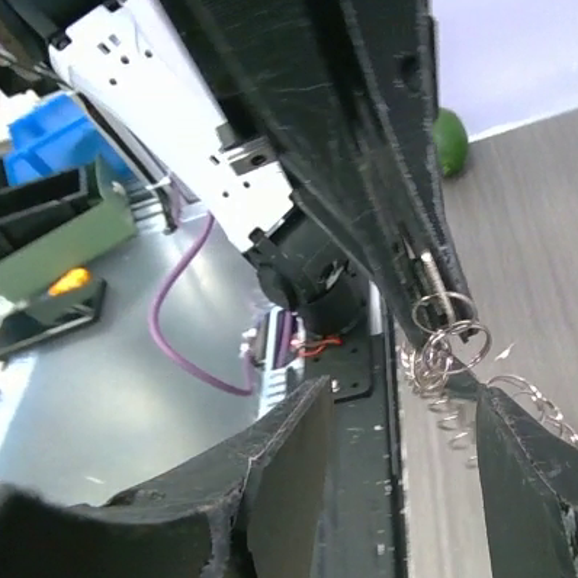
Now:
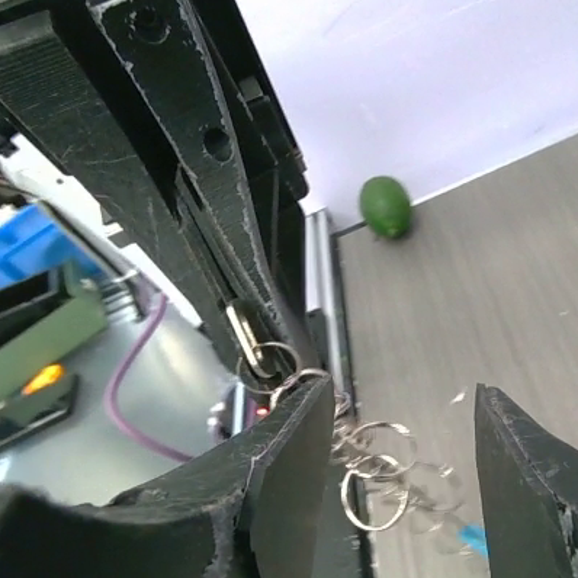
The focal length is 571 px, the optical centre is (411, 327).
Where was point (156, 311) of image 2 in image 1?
[193, 227]
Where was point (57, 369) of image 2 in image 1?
[84, 273]
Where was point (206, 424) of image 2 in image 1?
[238, 349]
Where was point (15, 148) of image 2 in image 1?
[68, 40]
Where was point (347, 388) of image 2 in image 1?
[386, 330]
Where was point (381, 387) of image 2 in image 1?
hidden
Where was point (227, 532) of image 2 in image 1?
on the gripper
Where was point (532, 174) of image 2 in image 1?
out of view
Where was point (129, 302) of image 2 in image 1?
[159, 211]
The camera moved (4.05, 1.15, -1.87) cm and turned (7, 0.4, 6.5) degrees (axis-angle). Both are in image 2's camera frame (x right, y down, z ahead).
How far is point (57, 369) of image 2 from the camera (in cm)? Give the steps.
Same point in image 1: (84, 273)
Lens distortion: small
With the camera's turn undone = (84, 273) rotated by (-7, -0.4, -6.5) degrees = (79, 380)
Shift in x = 79 − 57 = 22 px
Pixels from centre = 79 − 411 = -332 px
Depth = (focal length × move right − pixels from centre × move ahead) ÷ shift = (571 × 4.05 − (-332) × (-1.87)) ÷ 22 = (2312.55 − 620.84) ÷ 22 = 1691.71 ÷ 22 = 76.9 cm
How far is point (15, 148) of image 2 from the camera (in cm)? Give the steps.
Same point in image 1: (68, 40)
Lens distortion: too large to triangulate
Depth ≈ 42.1 cm
